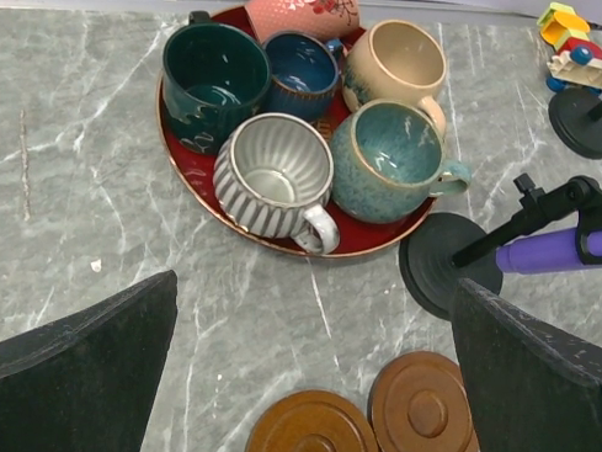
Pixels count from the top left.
which one closer to camera, point 198,371 or point 436,248? Should be point 198,371.
What's the distance to point 334,190 from the camera position (centimetres)? 44.7 centimeters or so.
Where in the image can you see the glossy red round plate? Don't guess: give "none" if it isn't shown. 365,238
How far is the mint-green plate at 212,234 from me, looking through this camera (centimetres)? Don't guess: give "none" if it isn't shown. none
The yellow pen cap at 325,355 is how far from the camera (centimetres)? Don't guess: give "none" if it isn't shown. none
